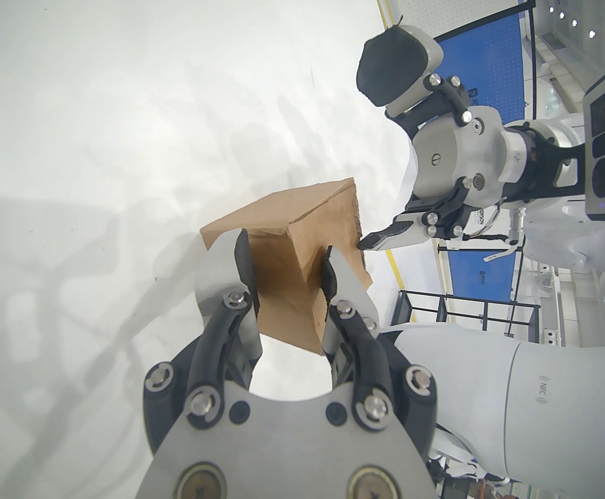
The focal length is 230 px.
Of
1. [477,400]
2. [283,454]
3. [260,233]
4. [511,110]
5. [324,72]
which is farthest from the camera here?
[511,110]

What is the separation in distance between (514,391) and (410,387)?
390 millimetres

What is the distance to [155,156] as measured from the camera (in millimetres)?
129

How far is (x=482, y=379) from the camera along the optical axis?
32.4cm

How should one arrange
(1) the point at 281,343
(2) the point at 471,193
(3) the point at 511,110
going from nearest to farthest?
(2) the point at 471,193 → (1) the point at 281,343 → (3) the point at 511,110

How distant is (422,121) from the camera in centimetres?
16.8

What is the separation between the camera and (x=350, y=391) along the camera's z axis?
0.208ft

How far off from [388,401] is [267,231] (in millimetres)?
81

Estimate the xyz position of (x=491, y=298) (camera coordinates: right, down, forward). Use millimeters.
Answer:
(3417, 764, 3650)

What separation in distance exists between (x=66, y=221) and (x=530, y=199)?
0.309 m

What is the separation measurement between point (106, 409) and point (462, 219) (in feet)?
0.835

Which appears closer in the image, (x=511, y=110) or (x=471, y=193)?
(x=471, y=193)

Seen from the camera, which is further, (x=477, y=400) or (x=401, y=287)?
(x=401, y=287)

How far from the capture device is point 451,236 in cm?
16.5

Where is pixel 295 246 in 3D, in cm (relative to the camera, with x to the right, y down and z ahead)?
(0.3, -0.3, 10.7)

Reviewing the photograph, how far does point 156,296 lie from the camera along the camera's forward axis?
132 millimetres

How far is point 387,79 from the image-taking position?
156 millimetres

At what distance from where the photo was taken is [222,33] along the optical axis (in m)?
0.157

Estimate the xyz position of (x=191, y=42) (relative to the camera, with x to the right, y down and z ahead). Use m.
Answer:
(-0.065, -0.139, 0.140)

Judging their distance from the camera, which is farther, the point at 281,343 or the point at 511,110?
the point at 511,110

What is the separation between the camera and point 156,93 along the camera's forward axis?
4.99 inches

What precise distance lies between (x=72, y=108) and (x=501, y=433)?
0.542 metres

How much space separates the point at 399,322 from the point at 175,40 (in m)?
2.446
